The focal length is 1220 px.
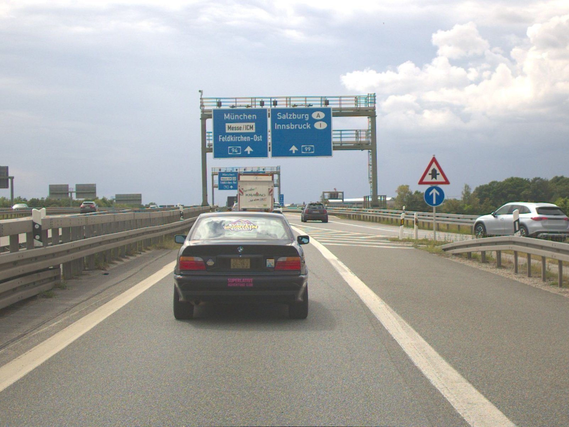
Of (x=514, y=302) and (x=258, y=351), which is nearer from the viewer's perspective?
(x=258, y=351)

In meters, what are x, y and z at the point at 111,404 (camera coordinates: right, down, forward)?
(-1.27, 1.39, 8.99)

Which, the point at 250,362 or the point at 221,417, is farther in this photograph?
the point at 250,362

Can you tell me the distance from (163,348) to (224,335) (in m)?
1.21

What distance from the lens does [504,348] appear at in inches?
489

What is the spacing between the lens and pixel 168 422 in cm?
834

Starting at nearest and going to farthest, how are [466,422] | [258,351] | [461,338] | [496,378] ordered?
1. [466,422]
2. [496,378]
3. [258,351]
4. [461,338]

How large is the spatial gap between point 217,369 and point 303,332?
307 centimetres

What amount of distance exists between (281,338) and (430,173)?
31.1 meters

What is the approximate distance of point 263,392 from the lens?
9.47 meters

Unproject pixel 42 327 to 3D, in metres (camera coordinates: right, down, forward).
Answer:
(-2.82, 1.32, 14.21)

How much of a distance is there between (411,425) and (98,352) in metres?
4.56

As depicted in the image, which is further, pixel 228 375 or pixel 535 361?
pixel 535 361

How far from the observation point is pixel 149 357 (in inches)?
462

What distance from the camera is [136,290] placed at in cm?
1991

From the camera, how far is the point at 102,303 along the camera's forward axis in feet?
57.8

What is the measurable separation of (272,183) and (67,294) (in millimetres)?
55355

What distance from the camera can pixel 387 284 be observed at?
21218 millimetres

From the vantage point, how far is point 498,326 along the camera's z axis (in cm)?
1446

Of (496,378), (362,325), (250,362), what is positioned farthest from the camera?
(362,325)

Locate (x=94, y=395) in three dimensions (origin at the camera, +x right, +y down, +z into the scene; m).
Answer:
(-1.47, 1.39, 9.41)

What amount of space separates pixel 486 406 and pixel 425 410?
54cm

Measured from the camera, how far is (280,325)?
47.2ft
